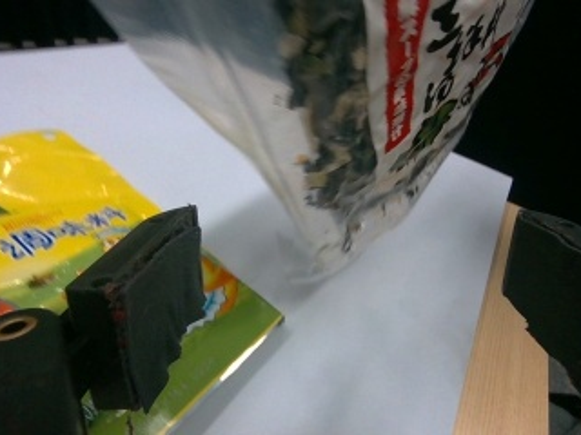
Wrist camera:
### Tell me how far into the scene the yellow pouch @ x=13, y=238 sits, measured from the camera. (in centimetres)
I'd say 19.4 centimetres.

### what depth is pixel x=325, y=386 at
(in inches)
About 7.3 inches.

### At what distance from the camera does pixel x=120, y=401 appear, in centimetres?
I'd estimate 7.1 centimetres.

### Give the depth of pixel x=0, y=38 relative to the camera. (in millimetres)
It's 1835 millimetres away.

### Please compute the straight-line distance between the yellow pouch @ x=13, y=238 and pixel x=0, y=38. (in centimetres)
Approximately 215.9 centimetres.

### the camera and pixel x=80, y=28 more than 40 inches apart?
Yes.

